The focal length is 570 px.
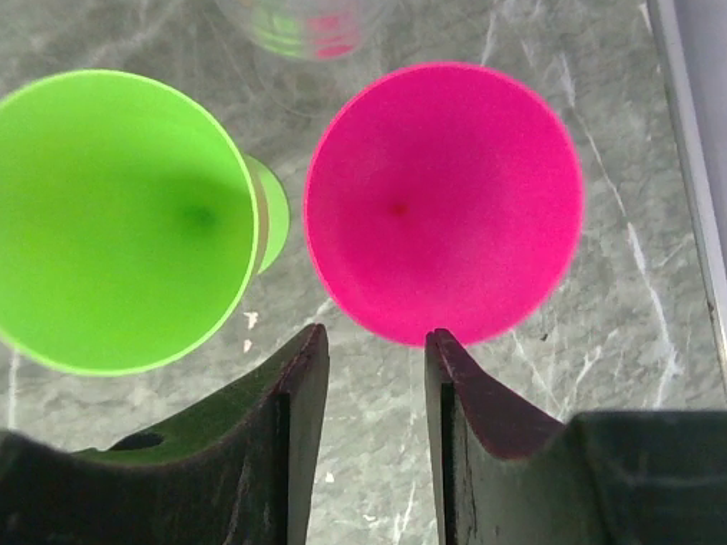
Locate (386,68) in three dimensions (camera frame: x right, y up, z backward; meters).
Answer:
(0.013, 0.116, -0.318)

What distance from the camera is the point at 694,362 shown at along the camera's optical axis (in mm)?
346

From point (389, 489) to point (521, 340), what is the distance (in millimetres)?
122

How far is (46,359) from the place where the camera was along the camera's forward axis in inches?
6.32

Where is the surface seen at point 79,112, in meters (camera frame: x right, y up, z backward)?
(-0.085, 0.048, -0.173)

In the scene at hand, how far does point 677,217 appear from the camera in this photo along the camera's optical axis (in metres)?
0.336

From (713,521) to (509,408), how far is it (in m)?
0.059

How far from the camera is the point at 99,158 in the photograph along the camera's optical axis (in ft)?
0.665

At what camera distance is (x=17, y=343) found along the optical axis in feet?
0.525

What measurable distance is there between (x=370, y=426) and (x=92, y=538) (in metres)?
0.302

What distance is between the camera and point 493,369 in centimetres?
34.0

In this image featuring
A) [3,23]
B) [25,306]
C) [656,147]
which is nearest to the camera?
[25,306]

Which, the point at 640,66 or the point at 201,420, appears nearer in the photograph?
the point at 201,420

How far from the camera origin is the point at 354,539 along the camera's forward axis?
1.136 ft

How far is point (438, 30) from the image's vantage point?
31.7 cm

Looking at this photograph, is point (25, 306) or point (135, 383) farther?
point (135, 383)

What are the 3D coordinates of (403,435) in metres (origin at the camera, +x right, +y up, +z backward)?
(0.025, -0.098, -0.341)

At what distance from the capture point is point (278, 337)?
33.1 centimetres

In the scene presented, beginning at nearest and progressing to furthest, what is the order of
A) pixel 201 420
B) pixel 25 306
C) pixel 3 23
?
pixel 201 420 → pixel 25 306 → pixel 3 23

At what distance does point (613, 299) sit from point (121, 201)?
277 mm

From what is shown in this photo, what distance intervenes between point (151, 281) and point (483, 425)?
177mm

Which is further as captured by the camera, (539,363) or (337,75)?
(539,363)

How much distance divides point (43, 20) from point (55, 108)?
18.5cm
